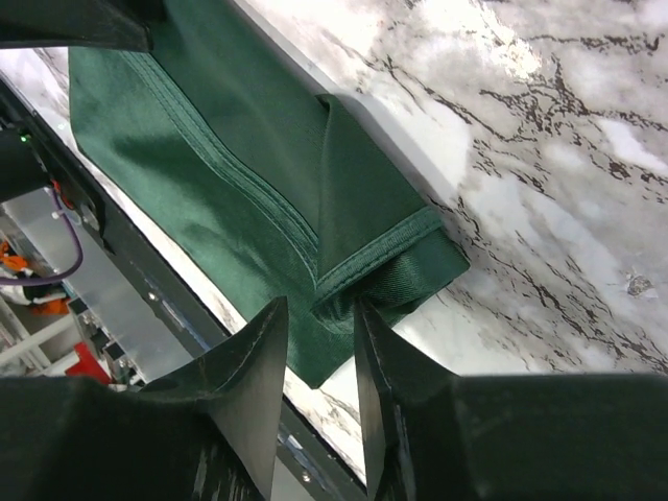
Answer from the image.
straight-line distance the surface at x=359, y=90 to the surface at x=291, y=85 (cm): 2.6
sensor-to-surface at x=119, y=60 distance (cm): 21.4
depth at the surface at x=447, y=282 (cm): 12.9
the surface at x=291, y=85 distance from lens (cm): 14.5
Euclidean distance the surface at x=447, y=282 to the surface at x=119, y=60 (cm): 20.5
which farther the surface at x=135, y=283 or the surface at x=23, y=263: surface at x=23, y=263
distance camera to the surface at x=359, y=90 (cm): 13.5
